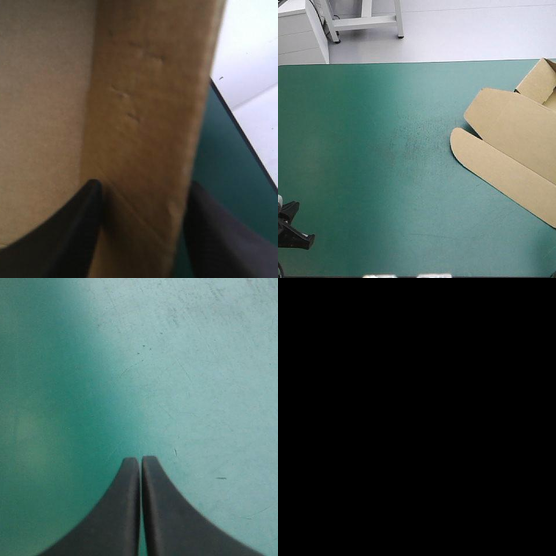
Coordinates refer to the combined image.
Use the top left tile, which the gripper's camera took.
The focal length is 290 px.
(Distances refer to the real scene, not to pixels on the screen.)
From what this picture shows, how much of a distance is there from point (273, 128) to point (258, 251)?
0.524 ft

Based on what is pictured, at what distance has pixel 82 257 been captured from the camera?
0.092m

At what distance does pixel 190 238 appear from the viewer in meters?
0.109

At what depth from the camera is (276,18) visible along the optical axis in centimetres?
19.2

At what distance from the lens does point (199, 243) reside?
0.097 metres

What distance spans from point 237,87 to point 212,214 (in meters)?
0.134

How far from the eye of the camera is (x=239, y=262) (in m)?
0.067

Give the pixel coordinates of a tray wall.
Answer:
(152, 103)

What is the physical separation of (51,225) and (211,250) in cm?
4.6

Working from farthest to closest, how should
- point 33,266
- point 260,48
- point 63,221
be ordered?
point 260,48 → point 63,221 → point 33,266

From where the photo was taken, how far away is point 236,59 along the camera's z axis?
199mm

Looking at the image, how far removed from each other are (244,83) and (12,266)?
0.185 metres

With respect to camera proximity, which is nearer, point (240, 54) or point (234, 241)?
point (234, 241)

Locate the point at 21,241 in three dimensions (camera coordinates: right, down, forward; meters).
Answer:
(-0.031, 0.026, 0.076)

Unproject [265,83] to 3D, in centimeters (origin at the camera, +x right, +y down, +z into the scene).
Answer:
(9.0, -4.0, 20.3)

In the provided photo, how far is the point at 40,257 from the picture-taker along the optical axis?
0.068 m

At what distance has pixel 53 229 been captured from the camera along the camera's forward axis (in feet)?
0.268

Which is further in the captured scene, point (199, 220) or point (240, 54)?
point (240, 54)
